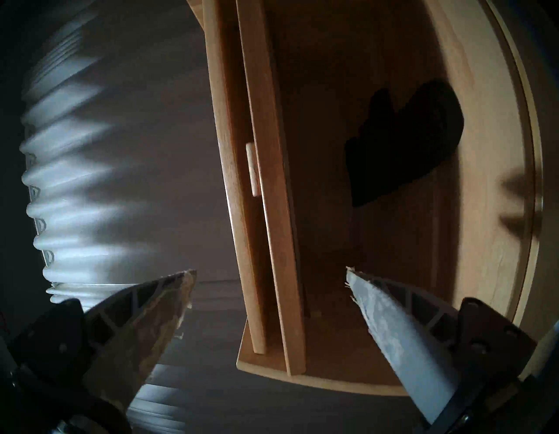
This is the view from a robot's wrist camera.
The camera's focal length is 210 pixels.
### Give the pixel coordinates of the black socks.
(408, 142)

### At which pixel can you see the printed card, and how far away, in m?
not in view

